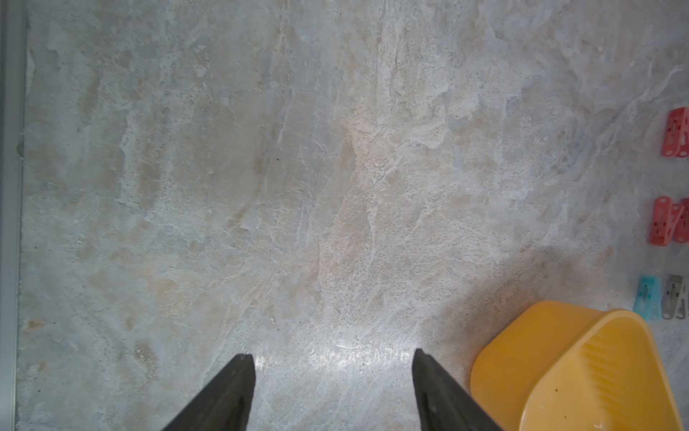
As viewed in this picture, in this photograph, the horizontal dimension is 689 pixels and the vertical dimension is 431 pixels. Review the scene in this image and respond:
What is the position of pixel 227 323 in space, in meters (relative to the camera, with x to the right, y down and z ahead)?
(-0.083, 0.071, 0.187)

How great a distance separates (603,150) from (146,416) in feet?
1.632

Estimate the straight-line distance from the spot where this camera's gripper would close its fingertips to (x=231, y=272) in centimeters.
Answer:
12.2

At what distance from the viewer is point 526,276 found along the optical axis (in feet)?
0.840

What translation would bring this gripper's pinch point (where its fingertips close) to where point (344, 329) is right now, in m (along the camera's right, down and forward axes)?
(0.008, 0.034, 0.115)

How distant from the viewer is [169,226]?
17.5 cm

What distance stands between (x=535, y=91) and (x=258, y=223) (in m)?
0.299

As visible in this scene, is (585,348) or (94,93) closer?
(94,93)

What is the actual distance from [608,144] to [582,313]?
193 millimetres

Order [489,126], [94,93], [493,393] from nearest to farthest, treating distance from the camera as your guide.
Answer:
[94,93], [493,393], [489,126]

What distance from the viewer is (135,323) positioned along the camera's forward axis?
17.3 cm

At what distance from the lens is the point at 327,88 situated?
19.7 centimetres

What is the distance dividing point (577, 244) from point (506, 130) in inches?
5.99

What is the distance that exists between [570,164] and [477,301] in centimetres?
17.6

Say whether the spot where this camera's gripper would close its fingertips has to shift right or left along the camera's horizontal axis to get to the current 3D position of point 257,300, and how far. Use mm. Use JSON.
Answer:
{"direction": "left", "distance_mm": 61}

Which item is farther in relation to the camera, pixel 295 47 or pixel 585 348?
pixel 585 348

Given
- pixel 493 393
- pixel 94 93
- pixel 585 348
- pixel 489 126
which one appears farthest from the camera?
pixel 585 348

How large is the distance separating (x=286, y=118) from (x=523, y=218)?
0.829ft

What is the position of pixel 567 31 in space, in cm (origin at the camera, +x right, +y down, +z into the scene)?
(24.1, -18.8, 25.1)

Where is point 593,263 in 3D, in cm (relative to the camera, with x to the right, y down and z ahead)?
(29.9, 4.1, 27.8)

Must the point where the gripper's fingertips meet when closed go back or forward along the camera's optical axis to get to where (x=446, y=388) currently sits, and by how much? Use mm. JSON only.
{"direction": "back", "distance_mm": 24}

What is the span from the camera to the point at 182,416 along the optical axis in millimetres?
64

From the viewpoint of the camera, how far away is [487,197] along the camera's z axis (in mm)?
239

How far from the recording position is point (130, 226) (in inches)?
6.68

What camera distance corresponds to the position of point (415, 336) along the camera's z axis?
8.93 inches

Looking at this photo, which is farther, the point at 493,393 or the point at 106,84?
the point at 493,393

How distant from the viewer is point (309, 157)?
0.644 ft
